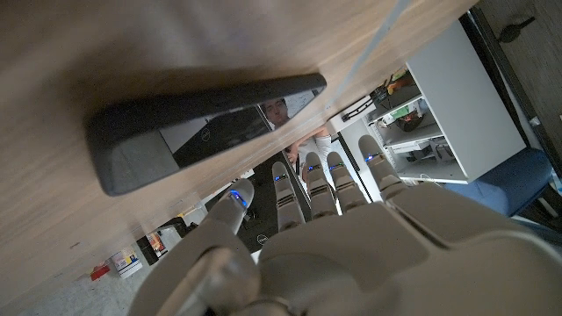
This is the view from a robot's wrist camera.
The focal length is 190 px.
Prompt: Estimate, in the real 3D scene, the distance from the spot at pixel column 176, row 96 to the spot at pixel column 129, row 126.
Response: 0.024 m

Prompt: How far off is the spot at pixel column 102, row 147 from whoever took this picture?
Response: 0.071 m

Prompt: What depth would a depth sensor at the camera report for the spot at pixel column 129, row 126?
Response: 0.072 m

Prompt: From this vantage point, how far off is the spot at pixel column 512, row 183?
Response: 1.289 m

Prompt: Looking at this photo, is the spot at pixel column 204, row 28 or the spot at pixel column 511, row 209 farther from where the picture was taken?
Response: The spot at pixel column 511, row 209

Prompt: Using depth, how far is the spot at pixel column 511, row 209 from the spot at pixel column 204, row 28?
Response: 1.992 m

Prompt: Distance of the spot at pixel column 512, row 183 relative to the spot at pixel column 102, row 147?
Response: 2.006 m

Prompt: How far is the spot at pixel column 369, row 54 from where the picture was taken?
Response: 0.207 m

